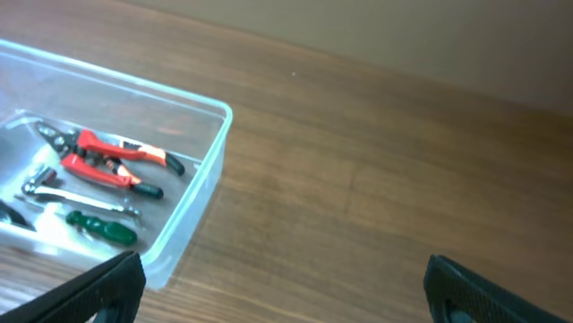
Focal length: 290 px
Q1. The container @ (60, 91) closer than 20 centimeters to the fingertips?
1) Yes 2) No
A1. 2

